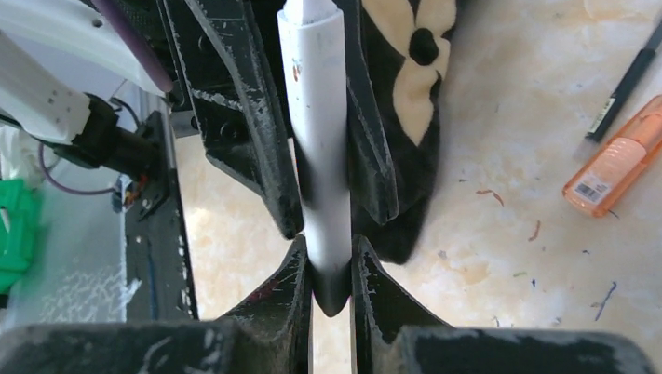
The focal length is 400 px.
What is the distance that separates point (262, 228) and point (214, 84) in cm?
30.1

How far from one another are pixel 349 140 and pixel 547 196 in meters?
0.217

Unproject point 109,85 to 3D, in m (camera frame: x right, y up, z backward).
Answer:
(-0.451, 0.208, -0.835)

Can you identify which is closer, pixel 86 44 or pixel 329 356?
pixel 329 356

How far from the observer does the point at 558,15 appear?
0.296 meters

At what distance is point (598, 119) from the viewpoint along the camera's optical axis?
248mm

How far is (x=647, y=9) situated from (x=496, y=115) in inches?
4.53

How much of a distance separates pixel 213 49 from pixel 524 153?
0.748 ft

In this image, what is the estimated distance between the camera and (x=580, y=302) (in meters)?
0.226

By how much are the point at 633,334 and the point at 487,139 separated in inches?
6.05

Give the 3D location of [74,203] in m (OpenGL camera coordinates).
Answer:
(-0.483, -0.031, -0.772)

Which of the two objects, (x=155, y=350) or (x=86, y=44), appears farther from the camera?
(x=86, y=44)

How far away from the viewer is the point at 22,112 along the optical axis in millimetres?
464

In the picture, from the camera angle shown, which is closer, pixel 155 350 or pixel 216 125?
pixel 155 350

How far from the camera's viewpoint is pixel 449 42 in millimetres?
339

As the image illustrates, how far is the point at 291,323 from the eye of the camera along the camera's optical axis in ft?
0.246

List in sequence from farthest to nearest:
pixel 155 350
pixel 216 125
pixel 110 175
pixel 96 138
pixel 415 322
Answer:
pixel 110 175, pixel 96 138, pixel 216 125, pixel 415 322, pixel 155 350

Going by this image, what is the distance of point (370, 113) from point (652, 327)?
0.215 meters

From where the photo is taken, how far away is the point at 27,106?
17.92 inches

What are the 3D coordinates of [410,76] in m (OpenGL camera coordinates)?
(0.062, 0.086, -0.311)

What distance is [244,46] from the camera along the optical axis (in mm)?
94

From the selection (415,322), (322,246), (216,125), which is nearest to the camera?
(415,322)

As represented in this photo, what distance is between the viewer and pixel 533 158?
0.271m
